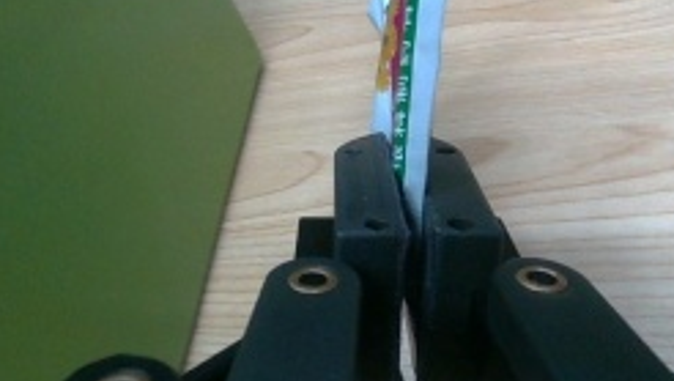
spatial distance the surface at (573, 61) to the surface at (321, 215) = 8.3 cm
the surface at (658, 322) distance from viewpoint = 11.8 cm
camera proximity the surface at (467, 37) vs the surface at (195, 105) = The surface at (195, 105)
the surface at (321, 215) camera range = 16.2 cm
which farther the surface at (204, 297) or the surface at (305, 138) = The surface at (305, 138)
